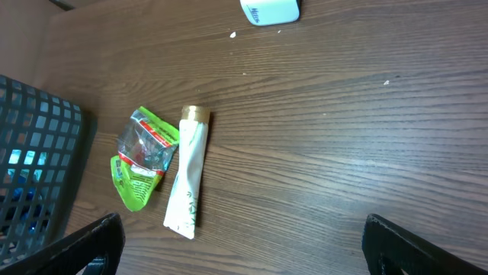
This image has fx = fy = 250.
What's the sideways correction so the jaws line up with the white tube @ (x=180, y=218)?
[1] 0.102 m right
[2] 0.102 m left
2
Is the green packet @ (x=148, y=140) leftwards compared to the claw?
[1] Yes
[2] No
1
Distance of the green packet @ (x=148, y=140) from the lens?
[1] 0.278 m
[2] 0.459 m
2
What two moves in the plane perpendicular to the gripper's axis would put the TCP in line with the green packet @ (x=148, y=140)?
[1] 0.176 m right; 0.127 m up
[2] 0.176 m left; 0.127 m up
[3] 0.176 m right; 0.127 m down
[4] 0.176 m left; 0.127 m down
4
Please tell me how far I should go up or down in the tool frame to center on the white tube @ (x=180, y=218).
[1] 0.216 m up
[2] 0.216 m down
2
